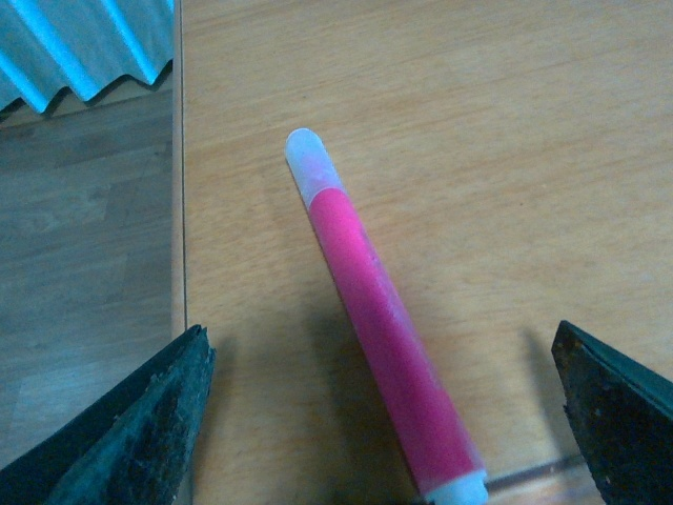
### So which is further, the spot at pixel (396, 287) or the spot at pixel (495, 479)?
spot at pixel (396, 287)

### Which is nearer to the camera, would you say: the spot at pixel (666, 335) or the spot at pixel (148, 415)?
spot at pixel (148, 415)

### Depth estimate for the spot at pixel (290, 441), please. Give it in centimetres. A rough figure will do. Number only.
11

